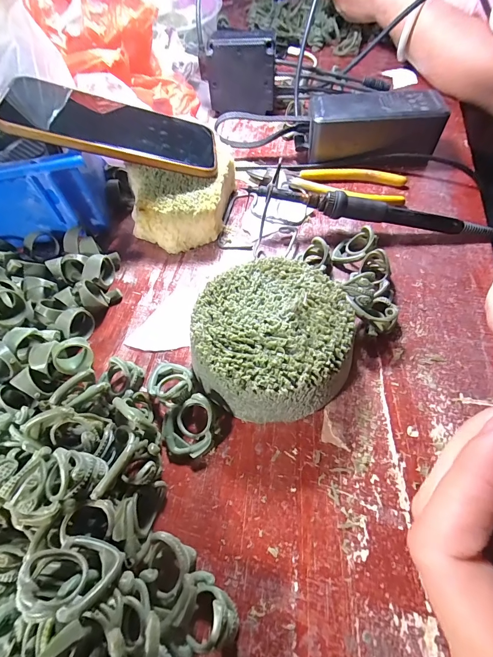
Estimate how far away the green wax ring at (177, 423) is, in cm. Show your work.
Edge pixels: (193, 393), (193, 459)
True span across the view ≈ 4.0 cm
Span in pixels = 459 - 393 = 66 px
Focal length ≈ 320 px
Depth = focal length · true span / span in pixels = 320 · 4.0 / 66 = 19.4 cm
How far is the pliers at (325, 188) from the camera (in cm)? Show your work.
Edge pixels: (247, 173), (404, 204)
True span across the view ≈ 16.4 cm
Span in pixels = √((404 - 247)² + (204 - 173)²) = 160 px
Depth = focal length · true span / span in pixels = 320 · 16.4 / 160 = 32.8 cm
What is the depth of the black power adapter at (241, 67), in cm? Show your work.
Edge pixels: (235, 29), (236, 112)
True span across the view ≈ 9.9 cm
Span in pixels = √((236 - 235)² + (112 - 29)²) = 83 px
Depth = focal length · true span / span in pixels = 320 · 9.9 / 83 = 38.2 cm
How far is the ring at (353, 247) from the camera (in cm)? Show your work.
Edge pixels: (333, 263), (375, 234)
True span across the view ≈ 4.3 cm
Span in pixels = √((375 - 333)² + (263 - 234)²) = 51 px
Depth = focal length · true span / span in pixels = 320 · 4.3 / 51 = 27.0 cm
